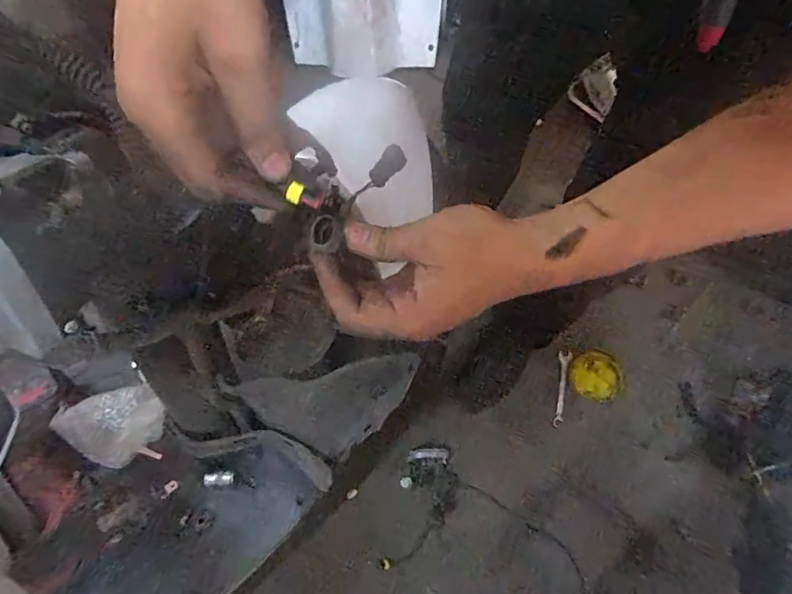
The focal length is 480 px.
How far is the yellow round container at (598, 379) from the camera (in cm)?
103.9
